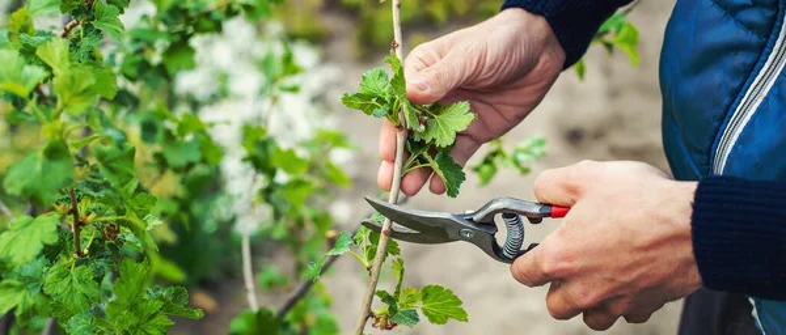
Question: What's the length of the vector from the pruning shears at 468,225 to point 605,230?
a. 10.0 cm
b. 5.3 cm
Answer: a

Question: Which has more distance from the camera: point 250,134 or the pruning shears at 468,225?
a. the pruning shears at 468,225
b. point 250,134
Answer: b

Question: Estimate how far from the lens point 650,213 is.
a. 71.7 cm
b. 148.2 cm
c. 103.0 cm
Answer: a

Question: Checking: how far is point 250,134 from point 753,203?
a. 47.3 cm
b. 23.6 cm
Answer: a

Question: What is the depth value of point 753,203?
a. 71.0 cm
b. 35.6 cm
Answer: a

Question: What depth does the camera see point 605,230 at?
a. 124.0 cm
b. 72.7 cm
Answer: b

